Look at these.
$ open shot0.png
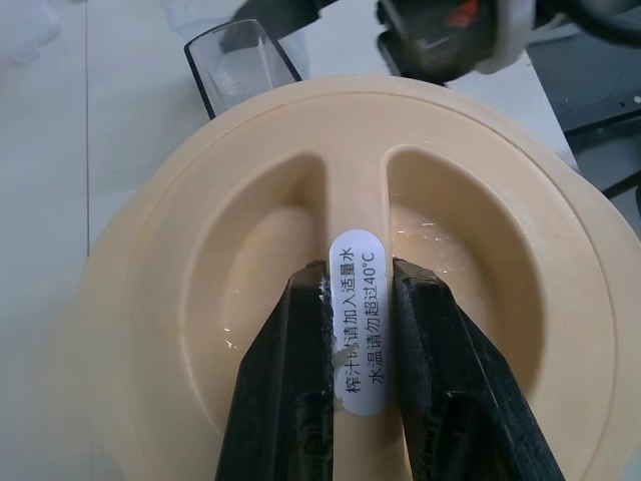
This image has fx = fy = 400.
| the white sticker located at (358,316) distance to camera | 86 millimeters. |
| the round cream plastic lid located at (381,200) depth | 98 millimeters. |
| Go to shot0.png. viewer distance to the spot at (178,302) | 96 millimeters. |
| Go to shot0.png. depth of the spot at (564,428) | 85 millimeters. |
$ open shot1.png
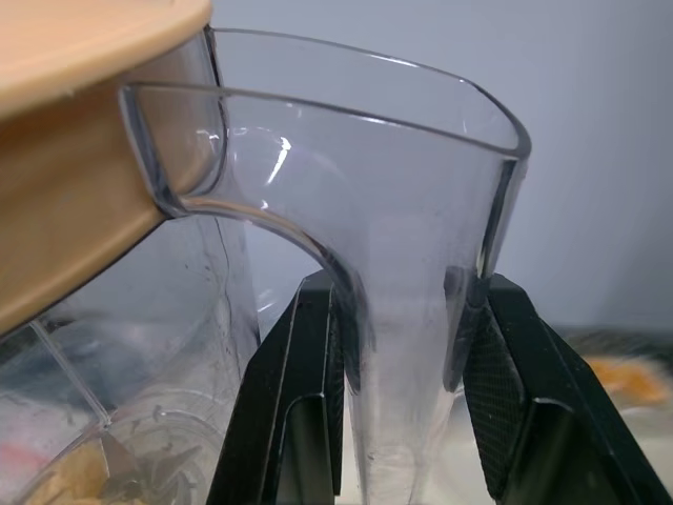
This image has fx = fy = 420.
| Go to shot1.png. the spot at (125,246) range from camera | 67 millimeters. |
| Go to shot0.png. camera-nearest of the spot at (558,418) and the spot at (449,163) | The spot at (558,418). |
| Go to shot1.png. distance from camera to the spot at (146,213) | 69 millimeters. |
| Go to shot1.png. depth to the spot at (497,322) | 70 millimeters. |
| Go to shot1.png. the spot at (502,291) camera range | 80 millimeters. |
